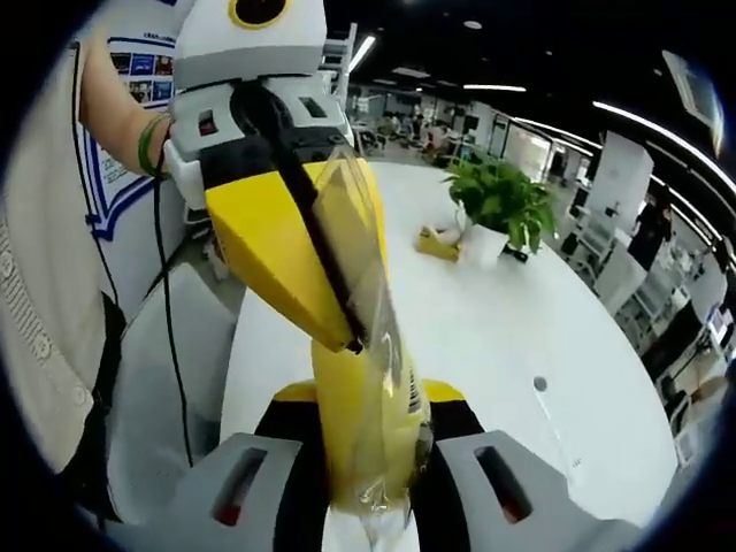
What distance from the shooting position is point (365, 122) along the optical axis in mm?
5029

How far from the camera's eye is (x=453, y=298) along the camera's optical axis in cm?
57.1

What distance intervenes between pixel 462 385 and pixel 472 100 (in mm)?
6369

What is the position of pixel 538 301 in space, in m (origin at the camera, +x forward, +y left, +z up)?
(0.596, -0.507, -0.087)

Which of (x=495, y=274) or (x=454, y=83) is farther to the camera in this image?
(x=454, y=83)

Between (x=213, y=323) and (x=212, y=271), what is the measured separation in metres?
1.68

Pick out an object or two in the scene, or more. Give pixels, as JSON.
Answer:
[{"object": "clear bag", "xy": [366, 345]}]

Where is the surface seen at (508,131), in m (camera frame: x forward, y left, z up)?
(4.448, -3.385, 3.431)

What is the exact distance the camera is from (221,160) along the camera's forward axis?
53 mm

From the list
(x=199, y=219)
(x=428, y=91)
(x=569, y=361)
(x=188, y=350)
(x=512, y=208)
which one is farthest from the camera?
(x=428, y=91)

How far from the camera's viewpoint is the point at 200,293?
35.6cm

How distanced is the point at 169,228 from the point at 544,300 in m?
2.56

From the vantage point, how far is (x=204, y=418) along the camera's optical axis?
27.7cm

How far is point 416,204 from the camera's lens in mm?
1050

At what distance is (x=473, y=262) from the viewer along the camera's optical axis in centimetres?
70.4

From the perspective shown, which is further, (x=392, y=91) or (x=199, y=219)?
(x=392, y=91)

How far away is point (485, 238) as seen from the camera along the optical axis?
63.8cm

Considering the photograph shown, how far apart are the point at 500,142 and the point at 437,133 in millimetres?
1631
